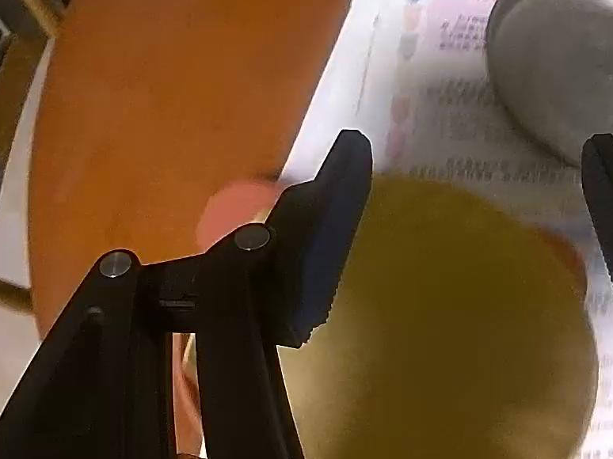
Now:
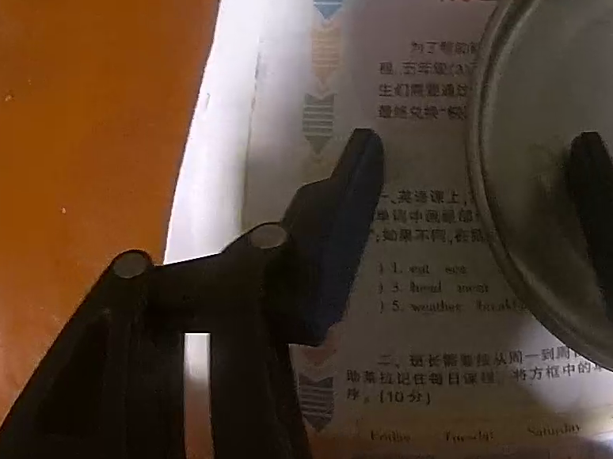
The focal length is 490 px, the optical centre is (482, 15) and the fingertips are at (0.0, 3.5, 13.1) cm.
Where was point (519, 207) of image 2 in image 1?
[511, 90]
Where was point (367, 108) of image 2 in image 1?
[434, 44]
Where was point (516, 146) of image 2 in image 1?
[510, 63]
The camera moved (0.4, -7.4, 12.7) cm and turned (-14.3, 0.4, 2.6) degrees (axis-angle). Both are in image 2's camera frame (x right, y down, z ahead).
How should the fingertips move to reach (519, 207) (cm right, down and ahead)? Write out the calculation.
Same point in image 1: (511, 90)
Lens distortion: small
With the camera's turn undone = (511, 90) rotated by (14.3, -0.4, -2.6) degrees = (508, -34)
Disparity in y = -34 − 207 = -241 px
Pixels from centre = -34 − 15 = -49 px
Depth = (focal length × move down − pixels from centre × move ahead) ÷ disparity = (490 × (-7.4) − (-49) × 12.7) ÷ (-241) = (-3626 − (-622.3)) ÷ (-241) = -3003.7 ÷ (-241) = 12.5 cm
Right of the camera ≈ 1.0 cm
Down from the camera ≈ 5.2 cm
Offset = (right, down, depth) − fingertips = (1.0, 5.2, 12.5) − (0.0, 3.5, 13.1) = (1.0, 1.7, -0.6) cm
Between the fingers? maybe
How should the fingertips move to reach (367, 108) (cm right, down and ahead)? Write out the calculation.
Same point in image 1: (434, 44)
Lens distortion: small
With the camera's turn undone = (434, 44) rotated by (14.3, -0.4, -2.6) degrees = (428, -77)
Disparity in y = -77 − 108 = -185 px
Pixels from centre = -77 − 15 = -92 px
Depth = (focal length × move down − pixels from centre × move ahead) ÷ disparity = (490 × (-7.4) − (-92) × 12.7) ÷ (-185) = (-3626 − (-1168.4)) ÷ (-185) = -2457.6 ÷ (-185) = 13.3 cm
Right of the camera = (x − centre x) × depth ÷ focal length = (367 − 482) × 13.3 ÷ 490 = -3.1 cm
Down from the camera = (y − centre y) × depth ÷ focal length = (108 − 15) × 13.3 ÷ 490 = 2.5 cm
Offset = (right, down, depth) − fingertips = (-3.1, 2.5, 13.3) − (0.0, 3.5, 13.1) = (-3.1, -1.0, 0.2) cm
Between the fingers? maybe
